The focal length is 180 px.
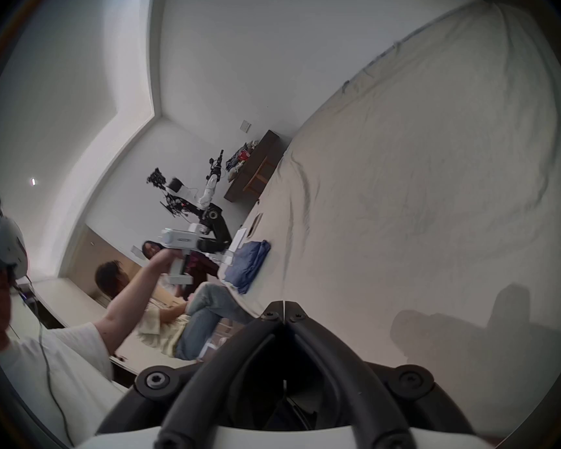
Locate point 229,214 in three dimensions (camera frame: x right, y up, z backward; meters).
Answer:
(-0.696, 0.137, -2.436)

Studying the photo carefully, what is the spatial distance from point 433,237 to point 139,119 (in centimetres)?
316.5

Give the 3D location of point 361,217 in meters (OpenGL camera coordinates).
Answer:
(0.138, 0.013, -0.295)

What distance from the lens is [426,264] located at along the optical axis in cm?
15.6

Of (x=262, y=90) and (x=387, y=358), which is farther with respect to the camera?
(x=262, y=90)

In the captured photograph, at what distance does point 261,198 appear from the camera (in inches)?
47.97

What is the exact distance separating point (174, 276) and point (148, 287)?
0.334 ft

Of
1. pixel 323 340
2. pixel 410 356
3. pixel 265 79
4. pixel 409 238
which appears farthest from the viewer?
pixel 265 79

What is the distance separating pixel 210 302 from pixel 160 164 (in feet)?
6.965

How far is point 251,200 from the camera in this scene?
2.489m

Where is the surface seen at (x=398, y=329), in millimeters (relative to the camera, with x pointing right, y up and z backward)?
(122, -108, -145)

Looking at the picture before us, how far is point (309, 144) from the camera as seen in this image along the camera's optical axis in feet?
2.978

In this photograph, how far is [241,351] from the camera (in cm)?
6.1

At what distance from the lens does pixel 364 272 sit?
231 mm

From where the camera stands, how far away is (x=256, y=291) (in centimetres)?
50.3

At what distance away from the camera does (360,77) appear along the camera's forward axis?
79.9cm

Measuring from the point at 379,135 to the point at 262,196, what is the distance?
0.957m

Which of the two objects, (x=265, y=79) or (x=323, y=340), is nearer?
(x=323, y=340)

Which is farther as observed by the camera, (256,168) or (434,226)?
(256,168)

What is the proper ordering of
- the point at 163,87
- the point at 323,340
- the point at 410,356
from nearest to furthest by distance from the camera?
the point at 323,340, the point at 410,356, the point at 163,87

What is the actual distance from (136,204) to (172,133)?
1127mm

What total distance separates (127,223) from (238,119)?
6.049ft

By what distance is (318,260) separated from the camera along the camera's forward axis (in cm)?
33.9
